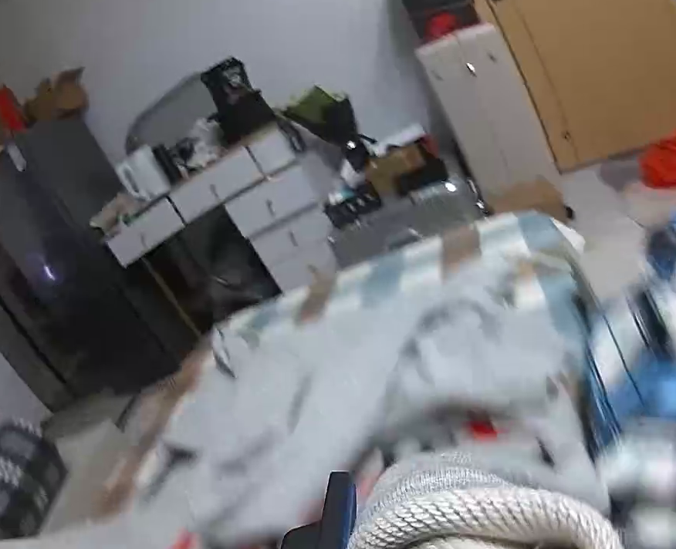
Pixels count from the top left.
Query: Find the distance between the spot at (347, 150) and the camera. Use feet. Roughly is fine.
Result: Around 6 ft.
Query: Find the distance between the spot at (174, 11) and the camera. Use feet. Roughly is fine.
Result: Around 6 ft.
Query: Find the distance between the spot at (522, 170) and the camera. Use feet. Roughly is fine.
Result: Around 5 ft.
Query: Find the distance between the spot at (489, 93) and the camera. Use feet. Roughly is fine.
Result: Around 5 ft.
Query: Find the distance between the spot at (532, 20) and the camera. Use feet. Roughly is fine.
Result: Around 5 ft.
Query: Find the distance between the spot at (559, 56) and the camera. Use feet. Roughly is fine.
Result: Around 6 ft.
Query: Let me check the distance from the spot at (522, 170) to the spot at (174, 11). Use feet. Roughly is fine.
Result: About 5 ft.
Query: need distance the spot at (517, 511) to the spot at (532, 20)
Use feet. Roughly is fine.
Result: approx 7 ft
